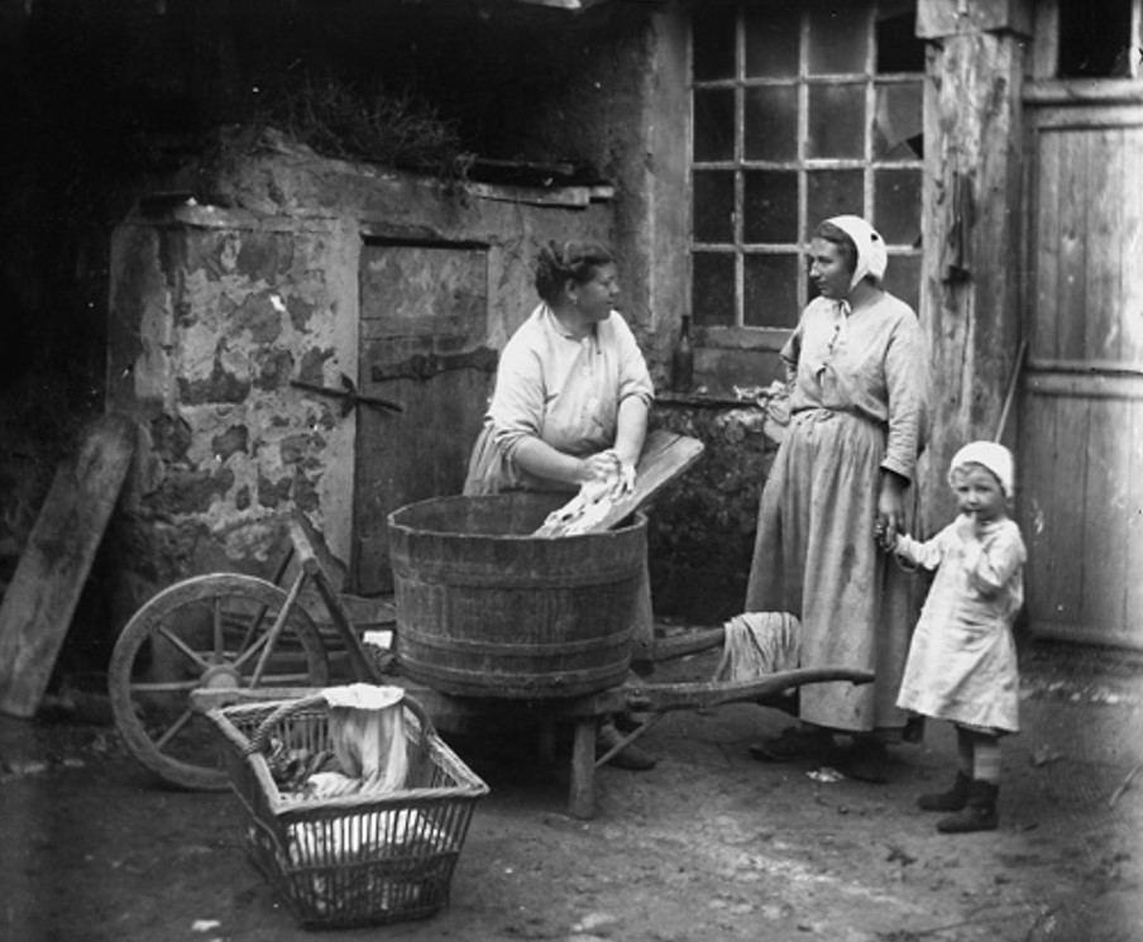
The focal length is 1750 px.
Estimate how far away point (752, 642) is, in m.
6.727
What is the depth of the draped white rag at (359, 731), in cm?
549.2
